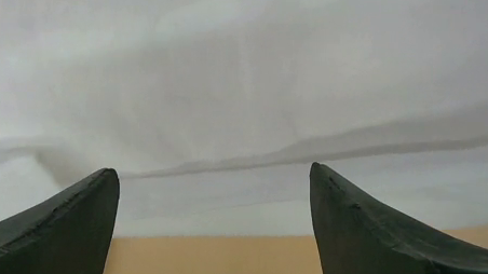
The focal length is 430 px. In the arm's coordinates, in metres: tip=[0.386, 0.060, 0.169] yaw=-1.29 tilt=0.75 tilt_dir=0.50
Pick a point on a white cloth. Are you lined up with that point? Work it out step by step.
White cloth: at (202, 28)
Where the gripper would land if lowered straight down: (262, 119)
Error right in the picture ≈ -0.037 m
Error up in the picture ≈ 0.059 m
Picture right, in the arm's axes = (cos(yaw), sin(yaw)) = (cos(-1.29), sin(-1.29)) = (0.277, -0.961)
Picture up, in the arm's axes = (-sin(yaw), cos(yaw)) = (0.961, 0.277)
Move = error right × picture right + error up × picture up = -0.037 × (0.277, -0.961) + 0.059 × (0.961, 0.277) = (0.046, 0.052) m
Target = tip + move = (0.386, 0.060) + (0.046, 0.052) = (0.432, 0.112) m
Distance to move = √(0.046² + 0.052²) = 0.069 m
Lined up (within 0.02 m)? 0.069 ≥ 0.02, so no
